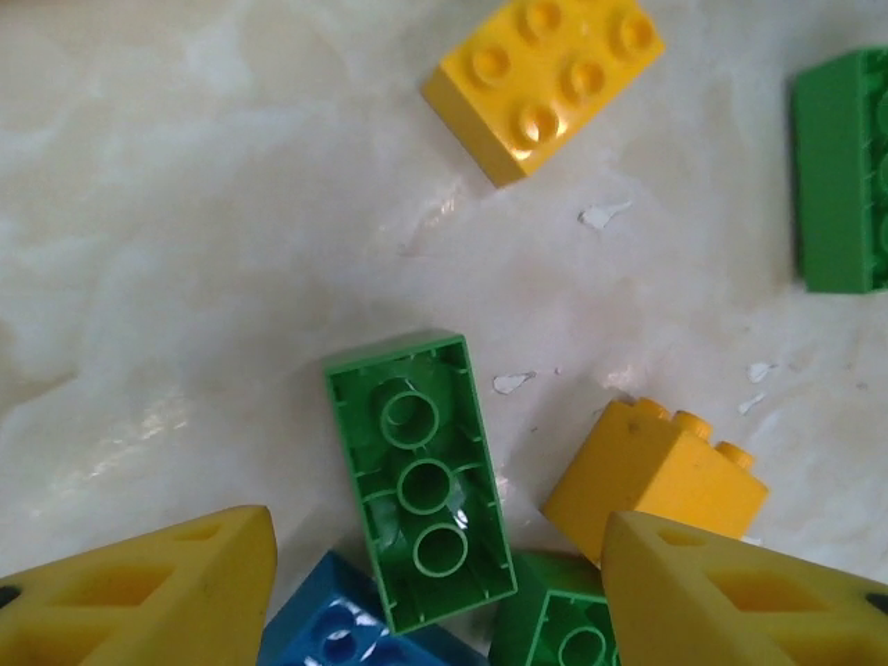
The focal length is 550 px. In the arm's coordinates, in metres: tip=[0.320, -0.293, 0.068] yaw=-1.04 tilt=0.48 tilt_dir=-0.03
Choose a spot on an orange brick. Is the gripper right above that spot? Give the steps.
Orange brick: pixel (652, 473)
Spot straight below the gripper: (403, 483)
Offset right in the picture ≈ 0.057 m
Offset up in the picture ≈ 0.001 m
Picture right, in the arm's axes = (cos(yaw), sin(yaw)) = (cos(-1.04), sin(-1.04)) = (0.506, -0.862)
Picture up, in the arm's axes = (-sin(yaw), cos(yaw)) = (0.862, 0.506)
Move = offset right · picture right + offset up · picture up = 0.057 · (0.506, -0.862) + 0.001 · (0.862, 0.506) = (0.030, -0.049) m
New position = tip + move = (0.320, -0.293) + (0.030, -0.049) = (0.350, -0.342) m
Length of the move = √(0.030² + (-0.049)²) = 0.057 m
Lined up (within 0.02 m)? 0.057 ≥ 0.02, so no
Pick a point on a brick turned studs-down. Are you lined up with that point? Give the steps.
Brick turned studs-down: pixel (418, 479)
Spot straight below the gripper: (403, 483)
Offset right in the picture ≈ 0.005 m
Offset up in the picture ≈ -0.001 m
Picture right, in the arm's axes = (cos(yaw), sin(yaw)) = (cos(-1.04), sin(-1.04)) = (0.506, -0.862)
Picture up, in the arm's axes = (-sin(yaw), cos(yaw)) = (0.862, 0.506)
Move = offset right · picture right + offset up · picture up = 0.005 · (0.506, -0.862) + (-0.001) · (0.862, 0.506) = (0.002, -0.005) m
New position = tip + move = (0.320, -0.293) + (0.002, -0.005) = (0.322, -0.298) m
Length of the move = √(0.002² + (-0.005)²) = 0.005 m
Lined up (within 0.02 m)? 0.005 < 0.02, so yes
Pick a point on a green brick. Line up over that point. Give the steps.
Green brick: pixel (845, 172)
Spot straight below the gripper: (403, 483)
Offset right in the picture ≈ 0.121 m
Offset up in the picture ≈ 0.077 m
Picture right, in the arm's axes = (cos(yaw), sin(yaw)) = (cos(-1.04), sin(-1.04)) = (0.506, -0.862)
Picture up, in the arm's axes = (-sin(yaw), cos(yaw)) = (0.862, 0.506)
Move = offset right · picture right + offset up · picture up = 0.121 · (0.506, -0.862) + 0.077 · (0.862, 0.506) = (0.128, -0.065) m
New position = tip + move = (0.320, -0.293) + (0.128, -0.065) = (0.448, -0.358) m
Length of the move = √(0.128² + (-0.065)²) = 0.144 m
Lined up to begin with (within 0.02 m)? 0.144 ≥ 0.02, so no
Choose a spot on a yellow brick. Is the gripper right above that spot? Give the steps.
Yellow brick: pixel (544, 83)
Spot straight below the gripper: (403, 483)
Offset right in the picture ≈ 0.031 m
Offset up in the picture ≈ 0.091 m
Picture right, in the arm's axes = (cos(yaw), sin(yaw)) = (cos(-1.04), sin(-1.04)) = (0.506, -0.862)
Picture up, in the arm's axes = (-sin(yaw), cos(yaw)) = (0.862, 0.506)
Move = offset right · picture right + offset up · picture up = 0.031 · (0.506, -0.862) + 0.091 · (0.862, 0.506) = (0.094, 0.019) m
New position = tip + move = (0.320, -0.293) + (0.094, 0.019) = (0.414, -0.274) m
Length of the move = √(0.094² + 0.019²) = 0.096 m
Lined up (within 0.02 m)? 0.096 ≥ 0.02, so no
